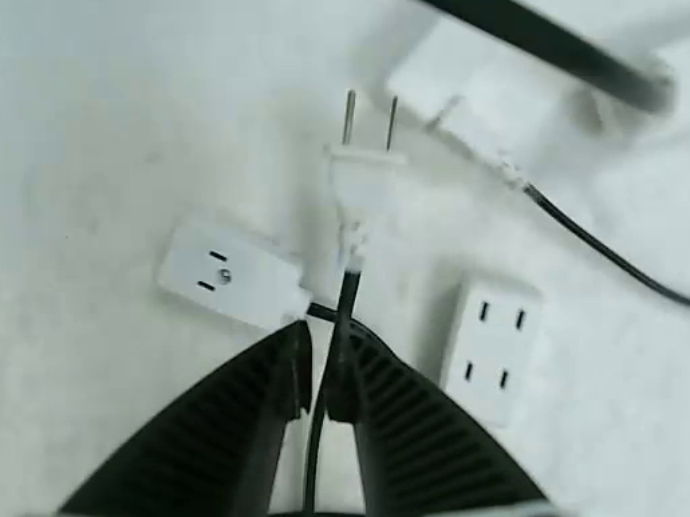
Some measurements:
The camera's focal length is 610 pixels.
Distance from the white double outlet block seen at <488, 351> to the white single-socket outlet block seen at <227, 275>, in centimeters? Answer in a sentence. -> From the white single-socket outlet block seen at <227, 275> to the white double outlet block seen at <488, 351> it is 10.1 cm.
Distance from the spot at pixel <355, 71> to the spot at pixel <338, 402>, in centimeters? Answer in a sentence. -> From the spot at pixel <338, 402> to the spot at pixel <355, 71> it is 14.6 cm.
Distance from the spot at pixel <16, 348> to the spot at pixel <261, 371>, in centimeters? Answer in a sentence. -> From the spot at pixel <261, 371> to the spot at pixel <16, 348> it is 20.7 cm.
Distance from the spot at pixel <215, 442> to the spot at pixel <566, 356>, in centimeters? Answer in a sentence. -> From the spot at pixel <566, 356> to the spot at pixel <215, 442> it is 15.9 cm.
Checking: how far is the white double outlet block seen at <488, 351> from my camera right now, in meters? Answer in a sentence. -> The white double outlet block seen at <488, 351> is at a depth of 0.212 m.
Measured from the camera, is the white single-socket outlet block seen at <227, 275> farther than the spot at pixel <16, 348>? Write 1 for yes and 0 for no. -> 0
